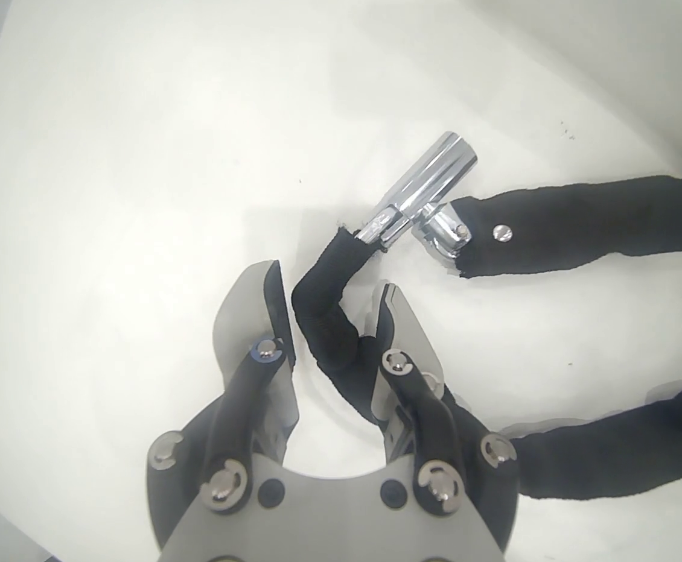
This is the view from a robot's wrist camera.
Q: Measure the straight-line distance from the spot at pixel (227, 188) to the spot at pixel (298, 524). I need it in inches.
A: 12.5 inches.
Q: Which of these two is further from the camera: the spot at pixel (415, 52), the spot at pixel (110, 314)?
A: The spot at pixel (110, 314).
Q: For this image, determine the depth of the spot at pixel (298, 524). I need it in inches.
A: 2.4 inches.
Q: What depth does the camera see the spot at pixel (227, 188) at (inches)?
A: 12.3 inches.
